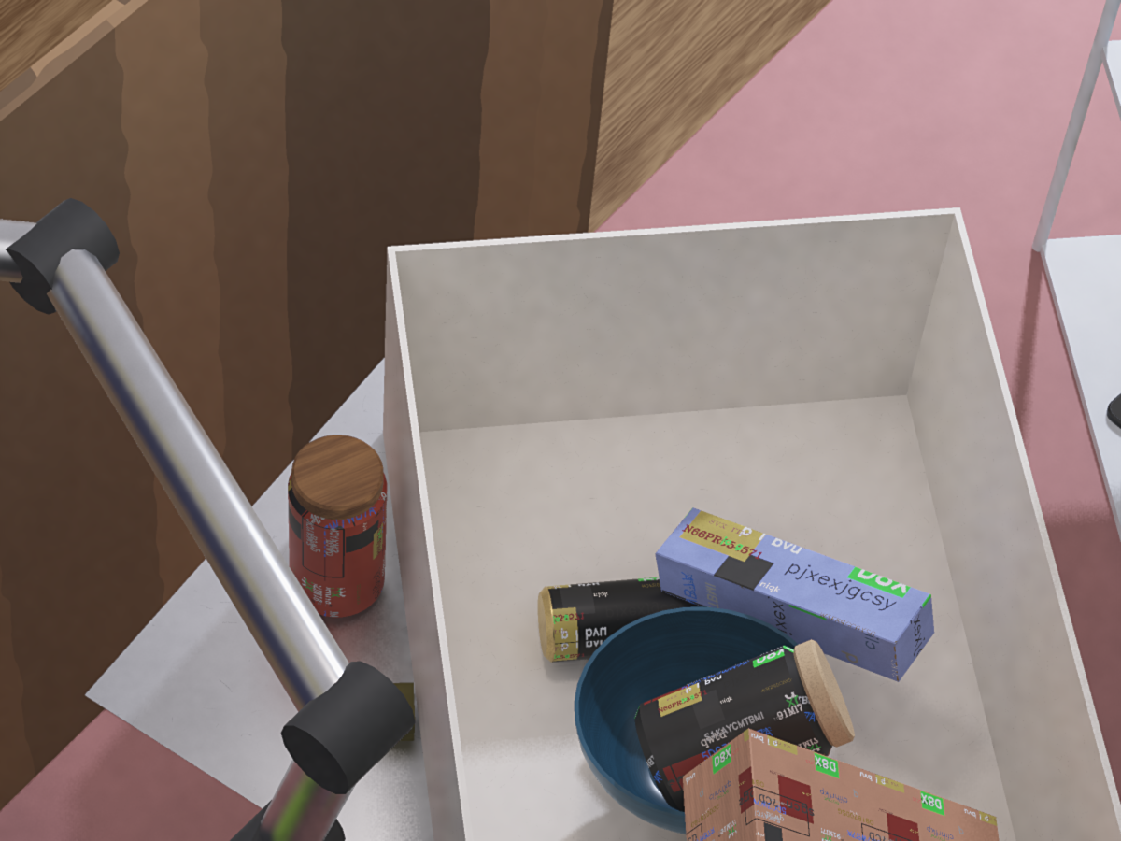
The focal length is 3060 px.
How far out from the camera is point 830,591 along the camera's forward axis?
6.727 ft

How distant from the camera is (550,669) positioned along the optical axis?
2.146 meters

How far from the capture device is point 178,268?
260.3 cm

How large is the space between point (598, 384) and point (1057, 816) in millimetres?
479

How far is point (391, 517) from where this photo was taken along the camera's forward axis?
2215 mm

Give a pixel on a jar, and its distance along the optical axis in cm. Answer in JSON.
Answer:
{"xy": [739, 704], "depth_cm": 194.6}

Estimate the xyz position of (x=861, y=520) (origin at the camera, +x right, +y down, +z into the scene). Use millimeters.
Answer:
(220, 73, 2235)

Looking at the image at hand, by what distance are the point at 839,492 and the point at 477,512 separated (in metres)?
0.267

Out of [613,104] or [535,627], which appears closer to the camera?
[535,627]

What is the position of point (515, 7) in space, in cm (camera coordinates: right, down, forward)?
(-4.3, -38.8, 287.3)

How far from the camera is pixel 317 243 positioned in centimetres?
280.2

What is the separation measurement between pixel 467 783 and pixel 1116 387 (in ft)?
1.965

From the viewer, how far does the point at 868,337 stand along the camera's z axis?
223.5cm

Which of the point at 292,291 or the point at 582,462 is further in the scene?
the point at 292,291

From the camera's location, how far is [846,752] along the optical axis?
212.2 centimetres

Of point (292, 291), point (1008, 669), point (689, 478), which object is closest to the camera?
point (1008, 669)

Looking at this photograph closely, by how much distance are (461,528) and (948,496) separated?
35.2 cm

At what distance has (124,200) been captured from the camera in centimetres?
245.8
